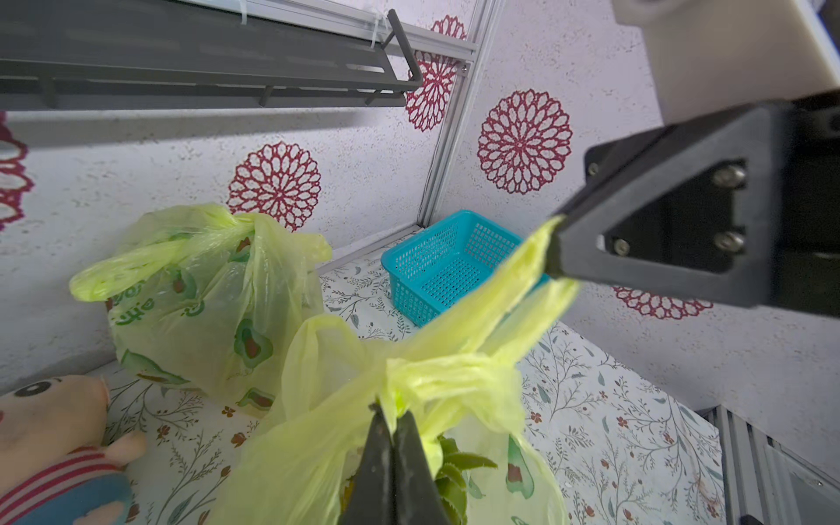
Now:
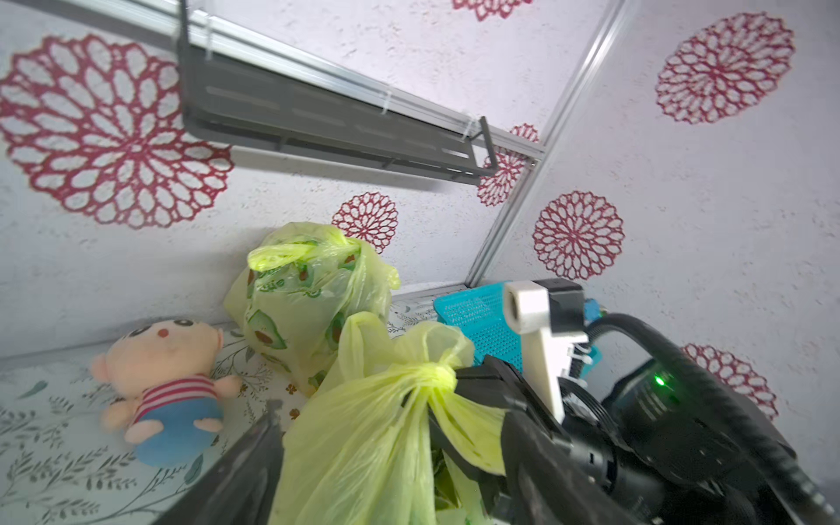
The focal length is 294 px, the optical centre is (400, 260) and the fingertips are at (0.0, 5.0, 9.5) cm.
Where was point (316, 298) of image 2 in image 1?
[199, 314]
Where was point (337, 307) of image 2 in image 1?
[238, 315]
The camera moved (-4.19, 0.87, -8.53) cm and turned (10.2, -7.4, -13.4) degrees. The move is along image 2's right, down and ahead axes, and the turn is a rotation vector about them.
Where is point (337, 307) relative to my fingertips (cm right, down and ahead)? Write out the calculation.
Same point in image 1: (238, 315)
Lens distortion: small
Without the rotation = (238, 315) rotated by (-10.2, 7.4, 13.4) degrees = (265, 331)
Parallax in x = 265 - 337 = -72 px
Pixels from centre = 265 - 400 = -135 px
Depth = (focal length * move right - pixels from centre * move ahead) / parallax = (294 * (-4.19) - (-135) * (-8.53)) / (-72) = (-1231.86 - 1151.55) / (-72) = -2383.41 / (-72) = 33.1 cm
Right of the camera ≈ -7.0 cm
Down from the camera ≈ 5.0 cm
From the fingertips = (right, down, depth) - fingertips = (-7.0, 5.0, 33.1) - (0.0, 5.0, 9.5) = (-7.0, 0.0, 23.6) cm
Would closing now pinch that exact spot? no
